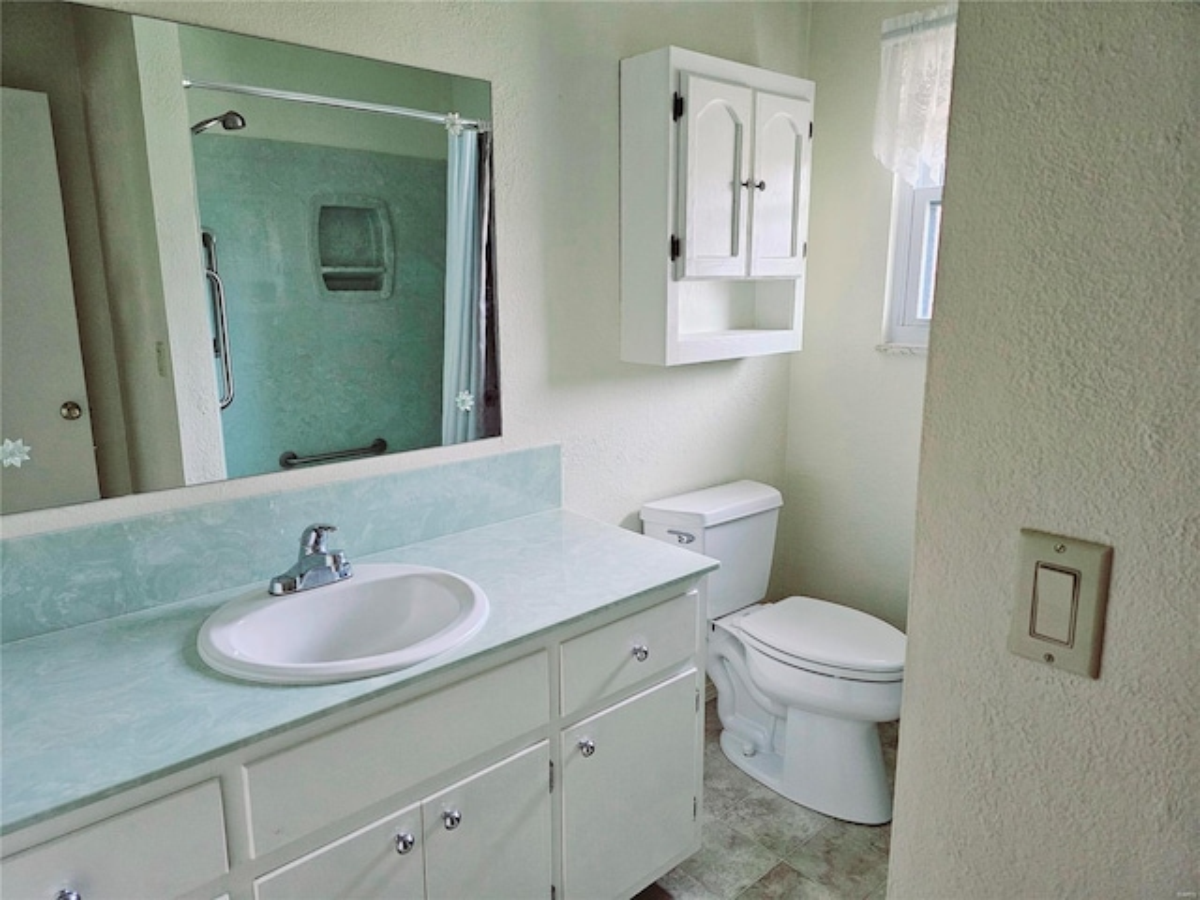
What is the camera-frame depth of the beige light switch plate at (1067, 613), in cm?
60.8
